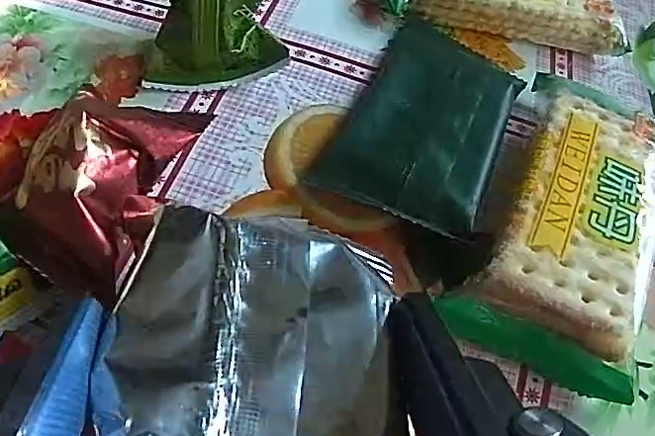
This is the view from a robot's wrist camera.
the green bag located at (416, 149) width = 1.9 in
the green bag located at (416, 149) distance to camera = 7.1 in
